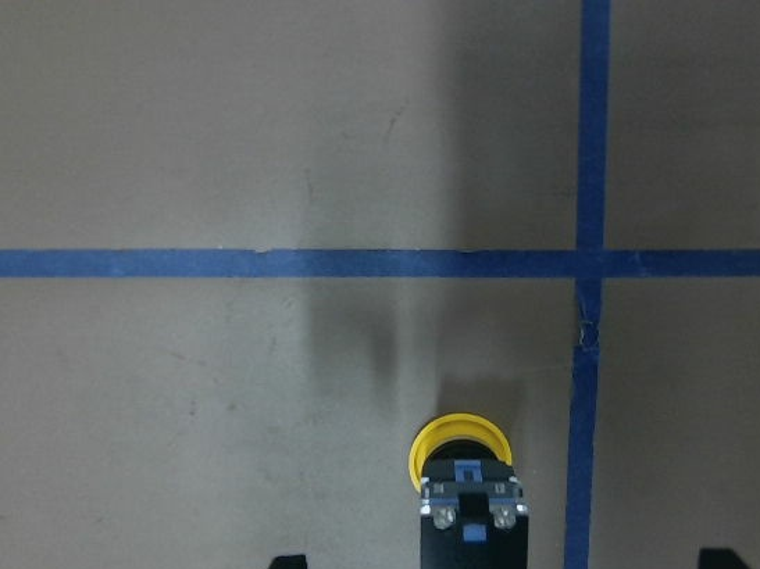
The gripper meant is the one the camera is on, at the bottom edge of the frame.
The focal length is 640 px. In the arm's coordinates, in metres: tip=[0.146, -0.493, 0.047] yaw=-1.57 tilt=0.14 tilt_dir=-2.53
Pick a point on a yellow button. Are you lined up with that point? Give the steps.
Yellow button: at (474, 534)
Spot straight below the gripper: (498, 566)
Error right in the picture ≈ -0.006 m
Error up in the picture ≈ 0.009 m
Picture right, in the arm's axes = (cos(yaw), sin(yaw)) = (cos(-1.57), sin(-1.57)) = (0.001, -1.000)
Picture up, in the arm's axes = (-sin(yaw), cos(yaw)) = (1.000, 0.001)
Move = error right × picture right + error up × picture up = -0.006 × (0.001, -1.000) + 0.009 × (1.000, 0.001) = (0.009, 0.006) m
New position = tip + move = (0.146, -0.493) + (0.009, 0.006) = (0.155, -0.487) m
Length of the move = √(0.009² + 0.006²) = 0.011 m
Lined up (within 0.02 m)? 0.011 < 0.02, so yes
